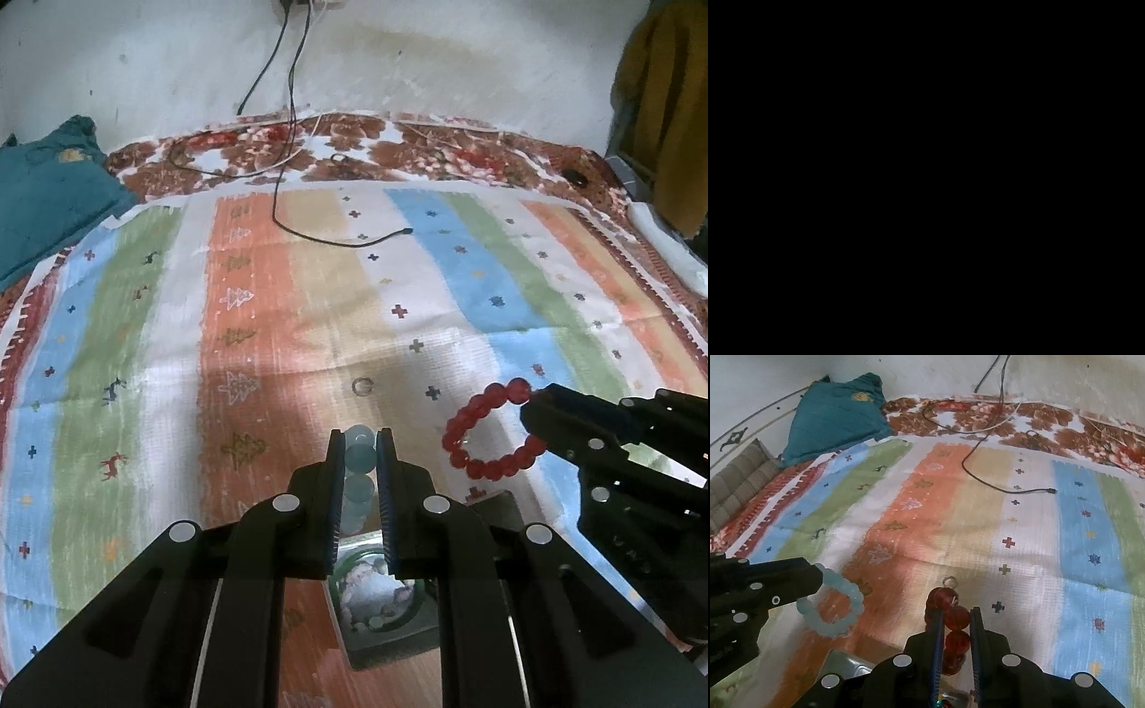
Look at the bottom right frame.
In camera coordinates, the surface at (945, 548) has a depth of 35.3 cm.
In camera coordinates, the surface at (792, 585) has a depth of 11.4 cm.
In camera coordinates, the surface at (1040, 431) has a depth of 64.2 cm.
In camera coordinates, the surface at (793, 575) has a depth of 11.7 cm.
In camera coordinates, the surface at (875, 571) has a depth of 33.8 cm.
